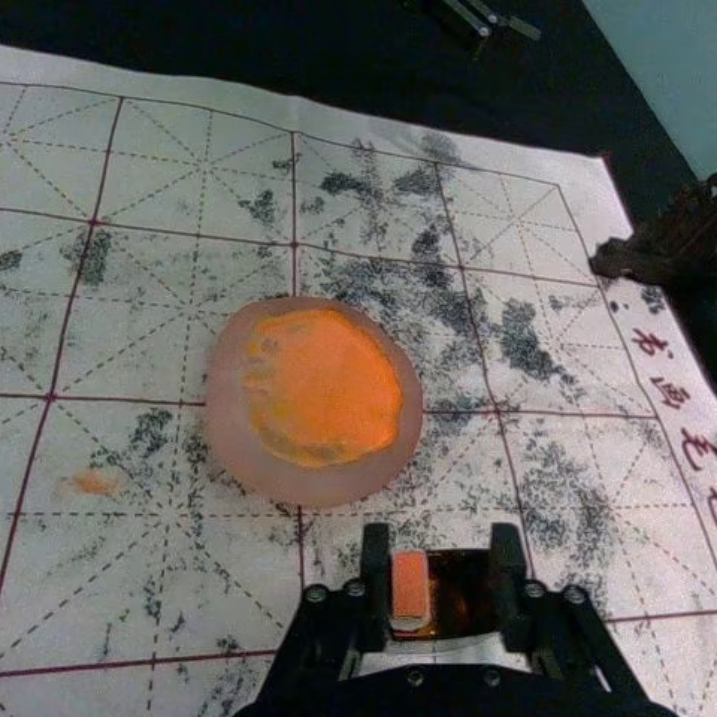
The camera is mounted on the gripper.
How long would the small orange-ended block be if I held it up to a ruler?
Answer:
16 millimetres
